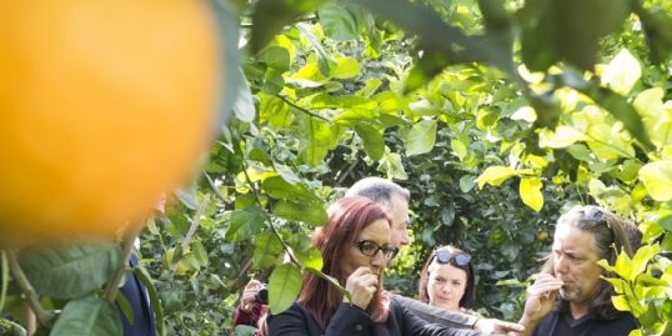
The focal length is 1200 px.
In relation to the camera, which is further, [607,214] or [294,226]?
[607,214]

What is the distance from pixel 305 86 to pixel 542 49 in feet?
3.69

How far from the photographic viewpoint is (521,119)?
1798 mm

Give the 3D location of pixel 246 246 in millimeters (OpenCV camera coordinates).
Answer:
(-503, 443, 6756)

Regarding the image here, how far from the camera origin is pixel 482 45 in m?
0.31

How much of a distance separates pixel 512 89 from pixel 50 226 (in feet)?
5.10

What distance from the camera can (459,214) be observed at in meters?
8.00

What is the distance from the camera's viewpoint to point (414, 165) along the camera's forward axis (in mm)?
7672

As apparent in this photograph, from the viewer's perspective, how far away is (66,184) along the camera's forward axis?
0.31 m

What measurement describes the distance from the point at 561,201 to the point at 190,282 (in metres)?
3.23

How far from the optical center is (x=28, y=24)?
299mm

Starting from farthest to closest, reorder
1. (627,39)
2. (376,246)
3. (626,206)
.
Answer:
(376,246), (627,39), (626,206)

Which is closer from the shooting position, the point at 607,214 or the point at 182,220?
the point at 182,220

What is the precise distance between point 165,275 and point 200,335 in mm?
345

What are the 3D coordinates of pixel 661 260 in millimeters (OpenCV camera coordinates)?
(580, 165, 2136)

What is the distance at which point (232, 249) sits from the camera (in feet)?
21.6

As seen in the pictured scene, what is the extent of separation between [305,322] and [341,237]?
0.26m

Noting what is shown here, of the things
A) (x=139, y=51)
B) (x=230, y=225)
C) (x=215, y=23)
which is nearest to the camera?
(x=139, y=51)

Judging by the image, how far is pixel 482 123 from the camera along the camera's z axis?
2105mm

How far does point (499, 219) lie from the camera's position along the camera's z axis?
7.82 meters

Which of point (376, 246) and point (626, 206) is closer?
point (626, 206)

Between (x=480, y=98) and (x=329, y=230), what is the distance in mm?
1248

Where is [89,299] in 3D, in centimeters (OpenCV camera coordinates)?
(-15, 8, 73)
